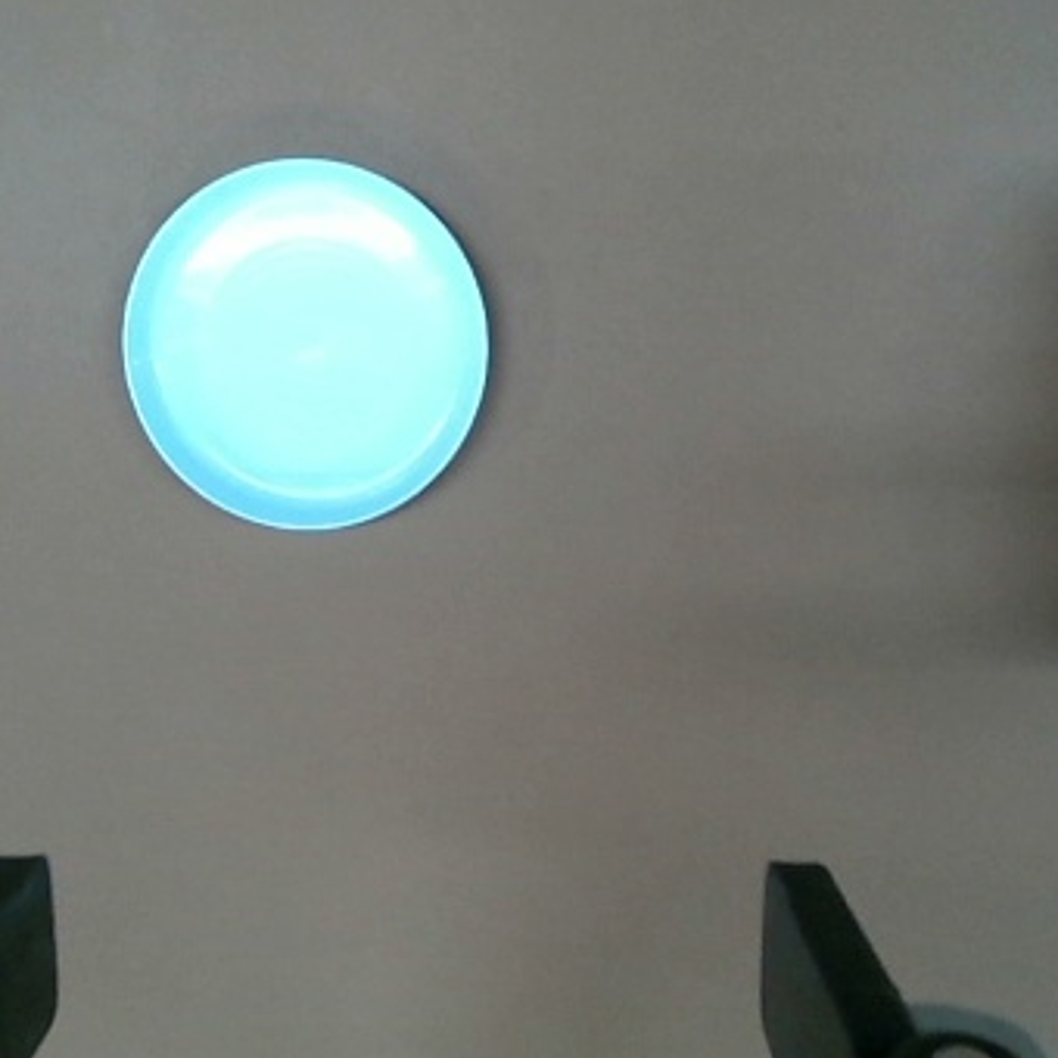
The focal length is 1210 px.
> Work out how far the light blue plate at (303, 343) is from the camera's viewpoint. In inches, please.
about 24.3 in
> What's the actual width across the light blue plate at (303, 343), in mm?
about 184 mm
